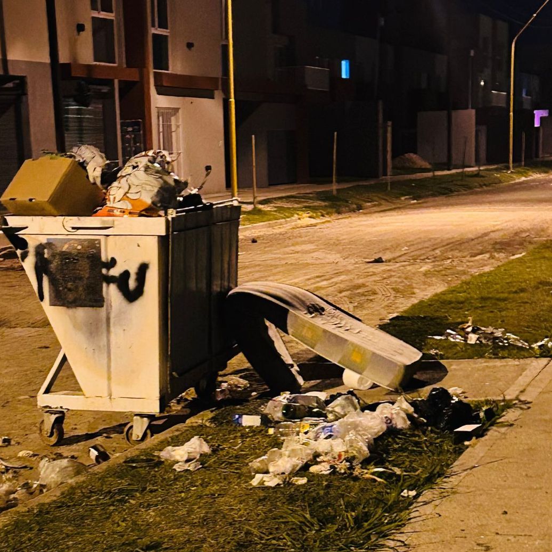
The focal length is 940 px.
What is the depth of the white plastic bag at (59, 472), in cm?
530.9
